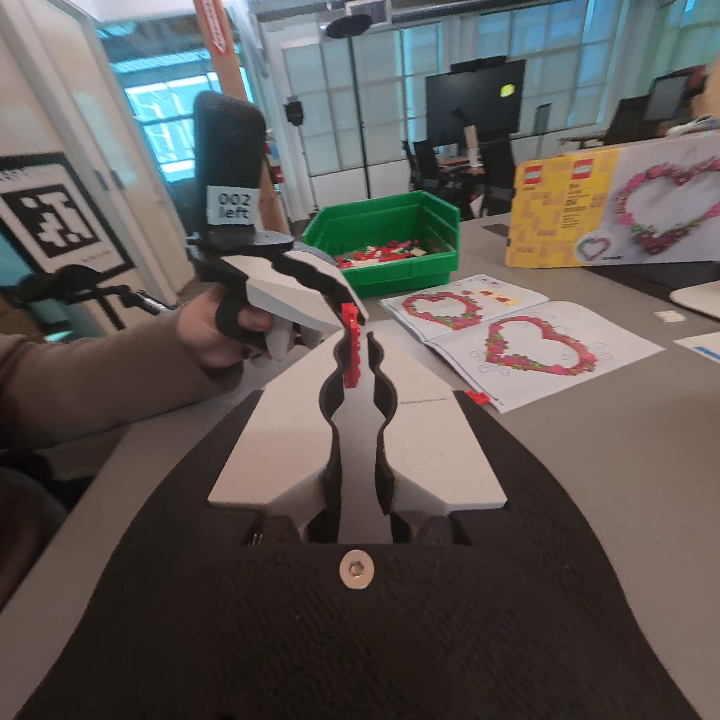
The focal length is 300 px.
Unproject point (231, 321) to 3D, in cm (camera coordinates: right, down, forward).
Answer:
(-8.8, -2.6, 20.7)

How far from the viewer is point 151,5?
9.587ft

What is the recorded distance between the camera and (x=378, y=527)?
176 mm

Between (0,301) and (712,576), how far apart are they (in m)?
2.762

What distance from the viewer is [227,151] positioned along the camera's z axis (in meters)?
0.202

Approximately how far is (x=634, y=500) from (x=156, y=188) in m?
4.568

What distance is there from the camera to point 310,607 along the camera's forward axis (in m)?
0.046

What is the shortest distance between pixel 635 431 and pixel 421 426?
208mm

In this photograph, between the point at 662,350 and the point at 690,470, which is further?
the point at 662,350

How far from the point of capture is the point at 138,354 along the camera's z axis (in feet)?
0.894

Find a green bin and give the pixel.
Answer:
(436, 249)

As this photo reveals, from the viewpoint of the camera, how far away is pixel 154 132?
4.014 m

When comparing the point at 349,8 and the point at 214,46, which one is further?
the point at 349,8

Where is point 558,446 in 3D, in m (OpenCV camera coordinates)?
(0.132, 0.058, 0.202)

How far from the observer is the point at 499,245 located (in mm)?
567

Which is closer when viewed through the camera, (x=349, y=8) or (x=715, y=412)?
(x=715, y=412)

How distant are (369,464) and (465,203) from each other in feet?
12.981

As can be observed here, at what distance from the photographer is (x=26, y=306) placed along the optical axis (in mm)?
1973

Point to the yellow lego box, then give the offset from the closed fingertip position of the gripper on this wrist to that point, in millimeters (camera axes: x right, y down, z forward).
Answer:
(564,210), offset (272, -185, 248)

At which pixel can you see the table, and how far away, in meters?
(584, 447), 0.198 meters

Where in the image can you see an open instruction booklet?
(537, 350)
